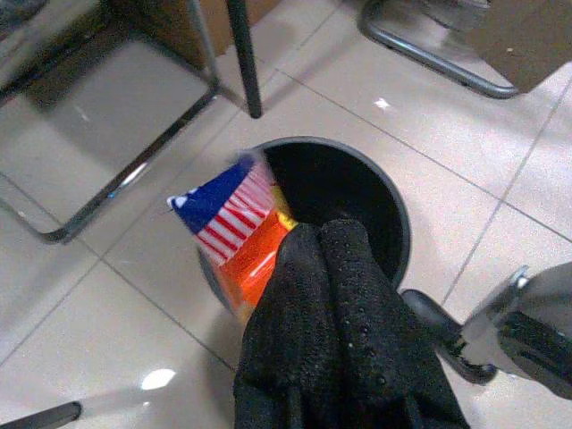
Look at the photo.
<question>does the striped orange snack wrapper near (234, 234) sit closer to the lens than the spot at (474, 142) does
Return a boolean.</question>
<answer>true</answer>
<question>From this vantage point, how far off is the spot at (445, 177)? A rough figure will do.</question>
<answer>The camera is 76 cm from the spot at (445, 177).</answer>
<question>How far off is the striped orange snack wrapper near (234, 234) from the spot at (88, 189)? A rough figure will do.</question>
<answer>It's about 75 cm.</answer>
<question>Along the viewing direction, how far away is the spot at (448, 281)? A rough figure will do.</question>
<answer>Roughly 68 cm from the viewpoint.</answer>
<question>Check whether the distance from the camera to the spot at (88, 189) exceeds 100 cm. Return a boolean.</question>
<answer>false</answer>
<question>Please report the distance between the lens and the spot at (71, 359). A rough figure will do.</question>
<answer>Roughly 63 cm.</answer>
